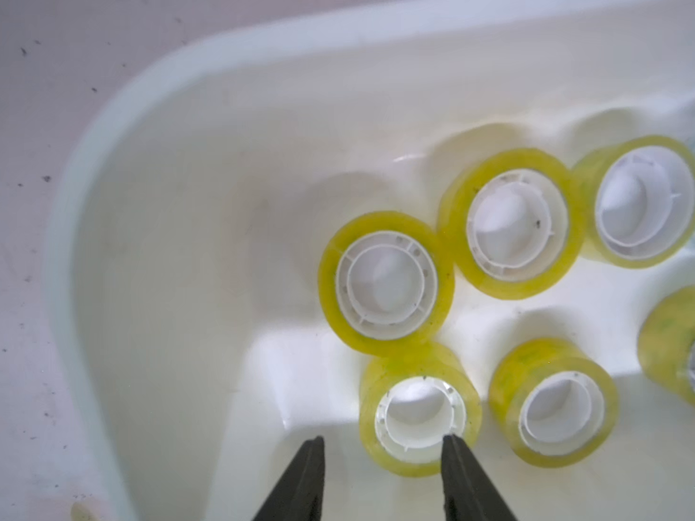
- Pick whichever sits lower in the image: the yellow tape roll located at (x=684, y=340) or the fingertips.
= the fingertips
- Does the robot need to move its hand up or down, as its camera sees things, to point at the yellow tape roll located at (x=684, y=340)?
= up
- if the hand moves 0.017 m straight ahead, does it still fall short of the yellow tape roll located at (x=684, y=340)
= yes
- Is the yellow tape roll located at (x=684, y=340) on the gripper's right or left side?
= right
